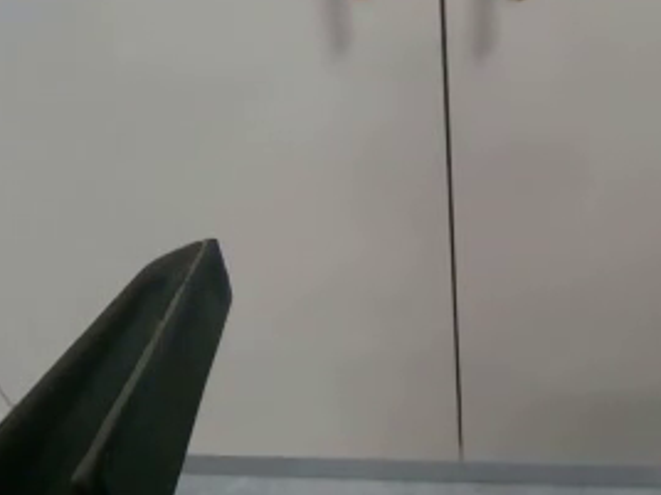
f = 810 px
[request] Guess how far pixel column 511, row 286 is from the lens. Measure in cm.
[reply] Approximately 50.4 cm.
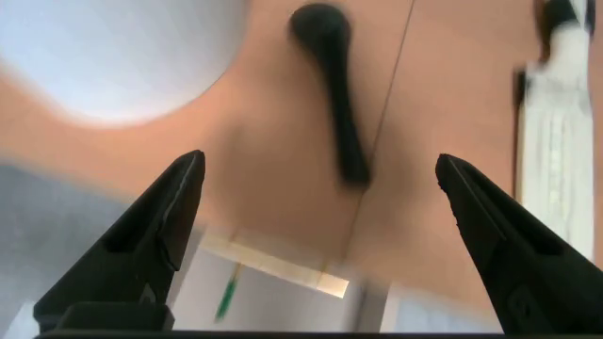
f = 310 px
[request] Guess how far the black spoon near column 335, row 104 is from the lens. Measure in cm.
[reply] Approximately 18.2 cm.
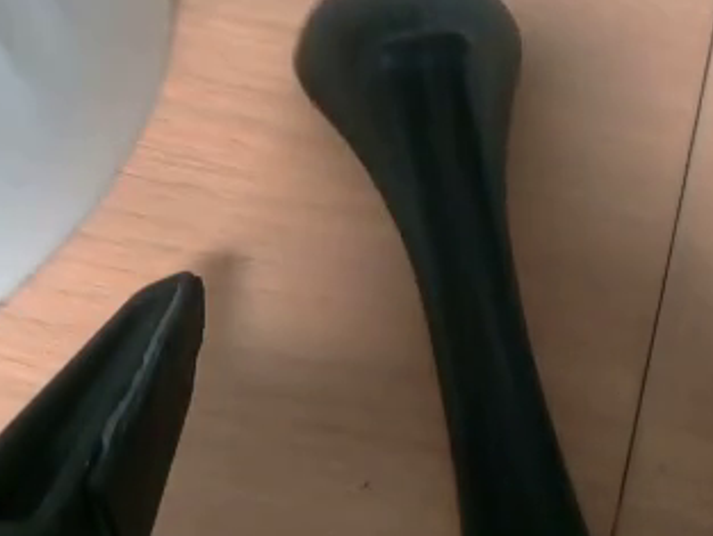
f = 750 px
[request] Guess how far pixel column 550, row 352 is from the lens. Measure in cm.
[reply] Approximately 12.5 cm.
